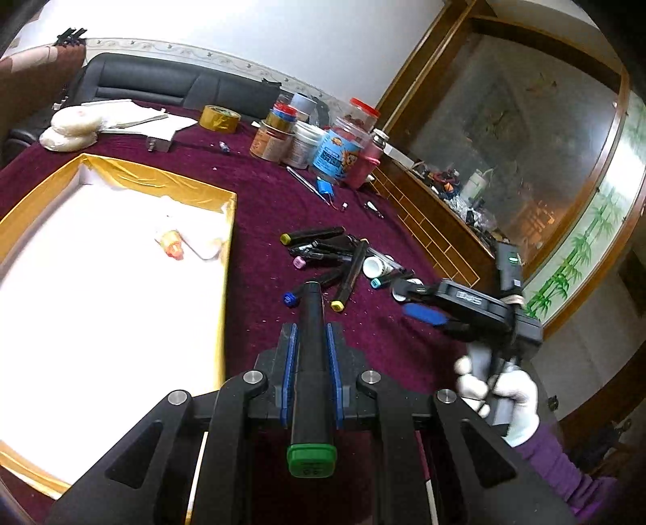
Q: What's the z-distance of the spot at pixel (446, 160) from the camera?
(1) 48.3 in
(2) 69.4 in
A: 1
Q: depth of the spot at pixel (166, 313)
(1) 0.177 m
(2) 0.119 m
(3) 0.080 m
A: 1
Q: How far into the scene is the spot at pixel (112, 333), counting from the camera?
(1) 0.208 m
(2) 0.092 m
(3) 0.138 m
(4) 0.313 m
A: 3
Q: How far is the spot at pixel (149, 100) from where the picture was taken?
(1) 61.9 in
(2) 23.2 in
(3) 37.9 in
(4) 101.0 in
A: 3
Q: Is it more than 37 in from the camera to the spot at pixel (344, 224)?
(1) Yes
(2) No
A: 2
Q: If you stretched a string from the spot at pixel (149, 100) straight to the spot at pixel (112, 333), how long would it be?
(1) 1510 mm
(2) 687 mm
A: 1
